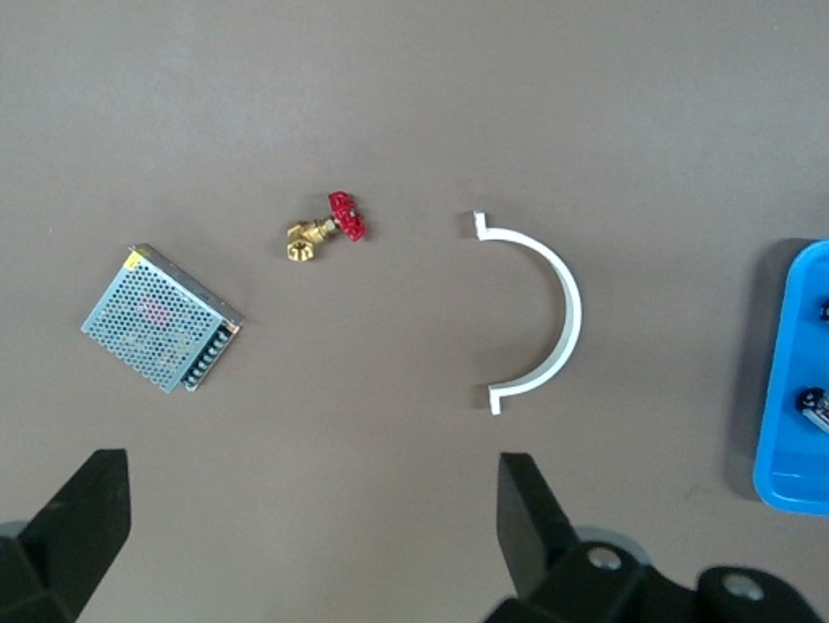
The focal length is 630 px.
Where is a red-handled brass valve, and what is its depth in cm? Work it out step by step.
Position in the image: (306, 235)
Opposite edges: (288, 239), (358, 211)
Span in pixels = sqrt((358 - 288)^2 + (239 - 211)^2) = 75 px
True span ≈ 7.2 cm
Depth = focal length * true span / span in pixels = 630 * 7.2 / 75 = 60.5 cm
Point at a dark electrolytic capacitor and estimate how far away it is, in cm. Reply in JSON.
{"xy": [820, 408], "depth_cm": 58.3}
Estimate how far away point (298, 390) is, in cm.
64.6
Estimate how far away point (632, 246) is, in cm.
60.4
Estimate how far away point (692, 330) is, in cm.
61.0
